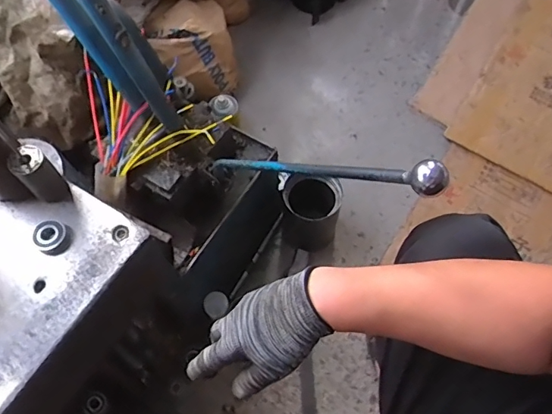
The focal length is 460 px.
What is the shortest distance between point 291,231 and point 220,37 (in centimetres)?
49.2

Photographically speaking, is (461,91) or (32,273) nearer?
(32,273)

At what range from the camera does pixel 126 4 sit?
1046 millimetres

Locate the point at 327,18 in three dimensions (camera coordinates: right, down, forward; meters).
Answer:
(0.153, -0.559, 1.362)

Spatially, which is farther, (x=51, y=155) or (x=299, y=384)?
(x=299, y=384)

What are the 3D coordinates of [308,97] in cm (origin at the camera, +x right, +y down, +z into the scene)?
(9.2, -30.2, 126.9)

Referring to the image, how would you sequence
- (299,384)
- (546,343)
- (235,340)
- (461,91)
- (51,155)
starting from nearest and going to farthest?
(546,343)
(235,340)
(51,155)
(299,384)
(461,91)

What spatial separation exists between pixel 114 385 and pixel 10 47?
1.842 ft

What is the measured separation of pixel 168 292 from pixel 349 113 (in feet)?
2.337

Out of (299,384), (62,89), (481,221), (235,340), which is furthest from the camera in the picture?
(299,384)

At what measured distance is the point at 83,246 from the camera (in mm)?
569

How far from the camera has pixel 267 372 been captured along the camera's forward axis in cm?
44.5

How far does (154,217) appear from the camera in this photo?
74.9 cm

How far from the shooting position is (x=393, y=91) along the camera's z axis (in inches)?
48.09

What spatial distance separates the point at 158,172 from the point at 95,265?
19.3 cm

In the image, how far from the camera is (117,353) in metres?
0.873

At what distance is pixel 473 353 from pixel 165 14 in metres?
0.976

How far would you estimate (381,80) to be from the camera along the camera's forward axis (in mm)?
1241

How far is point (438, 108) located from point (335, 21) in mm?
424

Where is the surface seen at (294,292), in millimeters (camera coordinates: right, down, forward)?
(18, 80, 436)

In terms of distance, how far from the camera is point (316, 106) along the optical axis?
1.207 metres

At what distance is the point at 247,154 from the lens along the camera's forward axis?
0.843 meters

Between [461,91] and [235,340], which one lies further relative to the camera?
[461,91]
